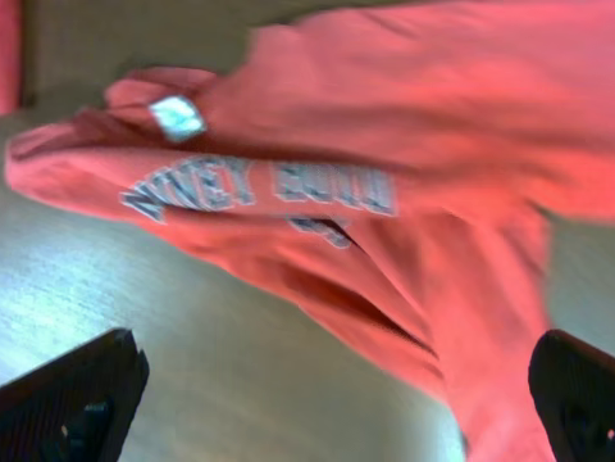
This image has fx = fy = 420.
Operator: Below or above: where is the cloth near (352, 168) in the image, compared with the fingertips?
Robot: above
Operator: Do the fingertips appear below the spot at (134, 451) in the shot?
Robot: no
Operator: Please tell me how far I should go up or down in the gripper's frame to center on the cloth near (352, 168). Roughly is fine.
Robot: down by 2 centimeters
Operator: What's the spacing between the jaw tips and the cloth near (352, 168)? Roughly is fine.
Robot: around 25 centimeters
